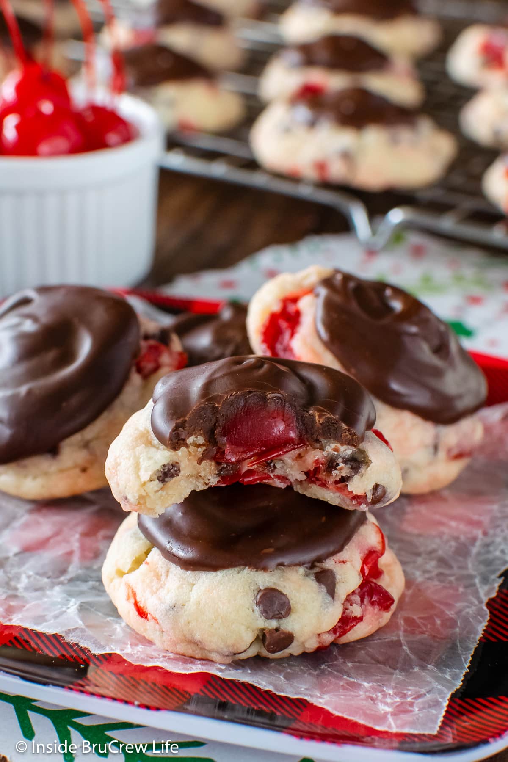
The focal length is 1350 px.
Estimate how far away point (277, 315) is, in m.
0.283
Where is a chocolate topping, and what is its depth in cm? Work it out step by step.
Position in the image: (250, 529)
Edge pixels: (140, 529), (364, 520)
Span in the image = sqrt((364 - 140)^2 + (529 - 520)^2) = 224 px
True span ≈ 4.0 cm
Distance = focal length * true span / span in the image = 1350 * 4.0 / 224 = 24.1 cm
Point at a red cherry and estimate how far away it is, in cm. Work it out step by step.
Position in the image: (105, 128)
Edge pixels: (80, 116), (133, 139)
Span in the image = sqrt((133 - 80)^2 + (139 - 116)^2) = 58 px
True span ≈ 1.6 cm
Distance = focal length * true span / span in the image = 1350 * 1.6 / 58 = 37.2 cm
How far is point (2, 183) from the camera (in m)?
0.358
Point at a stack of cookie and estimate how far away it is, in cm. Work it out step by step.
Position in the image: (254, 513)
Edge pixels: (228, 661), (276, 360)
Span in the image = sqrt((276 - 228)^2 + (661 - 360)^2) = 305 px
True span ≈ 5.4 cm
Distance = focal length * true span / span in the image = 1350 * 5.4 / 305 = 23.9 cm
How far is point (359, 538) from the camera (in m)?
0.250
